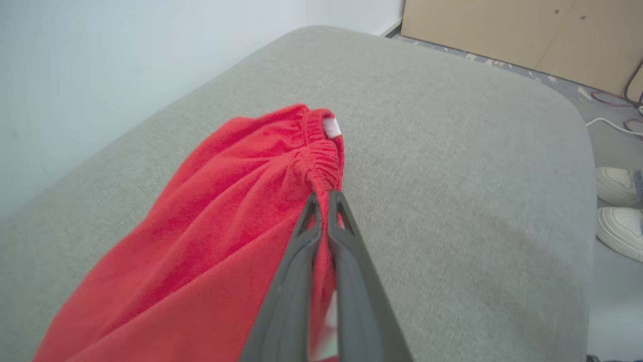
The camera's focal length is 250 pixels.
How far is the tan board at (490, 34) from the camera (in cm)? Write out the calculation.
Actual span: about 67.0 cm
Endpoints: (402, 34), (553, 34)
Span in the image = 553 - 402 = 151 px
Distance = focal length * actual span / span in the image = 250 * 67.0 / 151 = 110.9 cm
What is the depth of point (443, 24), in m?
1.245
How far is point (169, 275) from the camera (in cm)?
14.7
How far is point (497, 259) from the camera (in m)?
0.185
